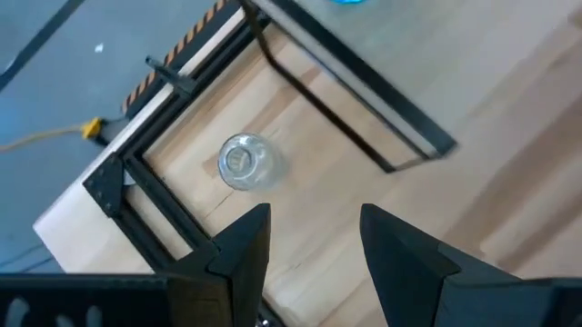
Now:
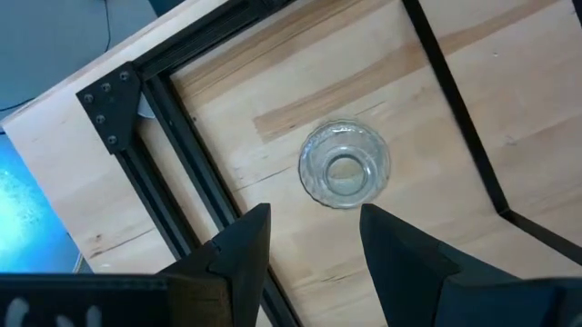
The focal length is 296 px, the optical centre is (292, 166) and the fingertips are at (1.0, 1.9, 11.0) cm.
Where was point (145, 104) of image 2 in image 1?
[127, 176]
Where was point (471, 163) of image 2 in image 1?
[354, 146]
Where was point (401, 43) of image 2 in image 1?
[278, 88]
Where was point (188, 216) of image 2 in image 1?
[172, 252]
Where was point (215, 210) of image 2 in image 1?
[190, 240]
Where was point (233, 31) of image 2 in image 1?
[175, 114]
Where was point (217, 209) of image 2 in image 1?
[192, 239]
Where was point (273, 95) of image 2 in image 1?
[210, 145]
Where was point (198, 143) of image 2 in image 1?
[169, 193]
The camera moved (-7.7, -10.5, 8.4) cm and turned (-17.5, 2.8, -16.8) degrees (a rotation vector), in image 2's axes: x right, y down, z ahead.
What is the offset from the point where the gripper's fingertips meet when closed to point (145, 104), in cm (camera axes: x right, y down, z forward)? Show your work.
Same point in image 1: (127, 176)
Lens distortion: small
With the camera's turn undone = (127, 176) rotated by (17.5, -2.8, 16.8) degrees = (115, 27)
Parallax in y = 27 - 104 = -77 px
Pixels from centre = 27 - 166 = -139 px
Depth = (focal length * move down - pixels from centre * move ahead) / parallax = (296 * (-10.5) - (-139) * 8.4) / (-77) = (-3108 - (-1167.6)) / (-77) = -1940.4 / (-77) = 25.2 cm
Right of the camera ≈ -12.7 cm
Down from the camera ≈ -5.3 cm
From the fingertips = (right, down, depth) - fingertips = (-12.7, -5.3, 25.2) - (1.0, 1.9, 11.0) = (-13.7, -7.2, 14.2) cm
Between the fingers? no
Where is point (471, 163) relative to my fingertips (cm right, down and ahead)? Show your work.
Same point in image 1: (354, 146)
Lens distortion: small
With the camera's turn undone = (354, 146) rotated by (17.5, -2.8, 16.8) degrees = (359, 71)
Parallax in x = 359 - 471 = -112 px
Pixels from centre = 359 - 292 = 67 px
Depth = (focal length * move right - pixels from centre * move ahead) / parallax = (296 * (-7.7) - 67 * 8.4) / (-112) = (-2279.2 - 562.8) / (-112) = -2842 / (-112) = 25.4 cm
Right of the camera = (x - centre x) * depth / focal length = (471 - 292) * 25.4 / 296 = 15.4 cm
Down from the camera = (y - centre y) * depth / focal length = (163 - 166) * 25.4 / 296 = -0.3 cm
From the fingertips = (right, down, depth) - fingertips = (15.4, -0.3, 25.4) - (1.0, 1.9, 11.0) = (14.4, -2.2, 14.4) cm
Between the fingers? no
